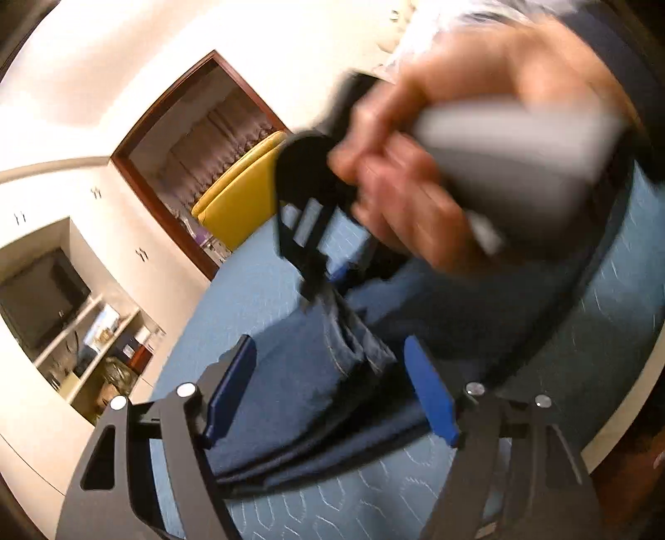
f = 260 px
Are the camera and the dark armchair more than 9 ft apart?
not in this picture

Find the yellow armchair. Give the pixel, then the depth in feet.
x=237, y=195, 5 ft

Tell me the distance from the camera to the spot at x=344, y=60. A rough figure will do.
around 6 ft

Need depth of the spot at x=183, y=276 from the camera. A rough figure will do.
around 7 ft

